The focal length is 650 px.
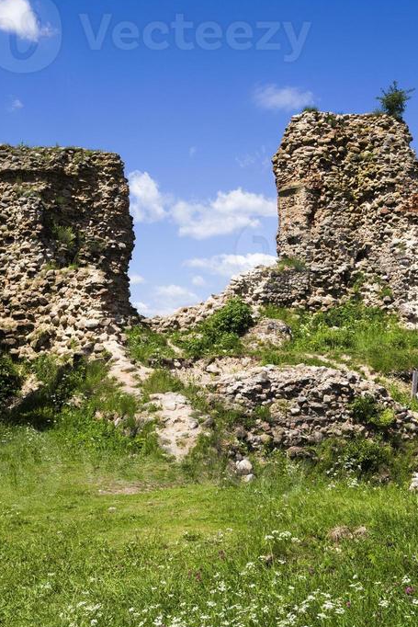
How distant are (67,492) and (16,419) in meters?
5.09

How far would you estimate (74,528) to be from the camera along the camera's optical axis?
9.17 m

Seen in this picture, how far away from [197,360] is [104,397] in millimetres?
4400

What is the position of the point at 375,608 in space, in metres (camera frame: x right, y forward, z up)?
(1.38, 5.61, -2.43)

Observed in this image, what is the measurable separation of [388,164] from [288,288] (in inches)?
253

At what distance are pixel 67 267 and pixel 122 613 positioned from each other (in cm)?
1509

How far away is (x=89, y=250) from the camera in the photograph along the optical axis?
71.0 feet

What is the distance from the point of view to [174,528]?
9057mm

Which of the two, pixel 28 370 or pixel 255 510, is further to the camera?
pixel 28 370

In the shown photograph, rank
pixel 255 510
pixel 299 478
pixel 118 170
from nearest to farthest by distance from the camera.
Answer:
pixel 255 510, pixel 299 478, pixel 118 170

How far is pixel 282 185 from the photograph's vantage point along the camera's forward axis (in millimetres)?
25432

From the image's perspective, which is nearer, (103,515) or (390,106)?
(103,515)

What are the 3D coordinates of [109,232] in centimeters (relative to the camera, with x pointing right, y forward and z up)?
(-343, 2222, 282)

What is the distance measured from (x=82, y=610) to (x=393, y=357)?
48.5 ft

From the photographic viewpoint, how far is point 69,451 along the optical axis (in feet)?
44.9

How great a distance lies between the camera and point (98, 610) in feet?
20.6

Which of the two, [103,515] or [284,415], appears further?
[284,415]

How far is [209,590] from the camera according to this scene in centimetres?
635

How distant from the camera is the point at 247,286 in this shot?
23450 millimetres

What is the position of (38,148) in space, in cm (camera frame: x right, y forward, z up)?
(-569, 2115, 549)

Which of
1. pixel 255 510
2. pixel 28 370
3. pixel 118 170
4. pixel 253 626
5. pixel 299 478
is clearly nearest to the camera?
pixel 253 626

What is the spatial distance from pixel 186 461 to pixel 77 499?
2.53m

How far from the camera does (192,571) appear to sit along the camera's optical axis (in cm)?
706
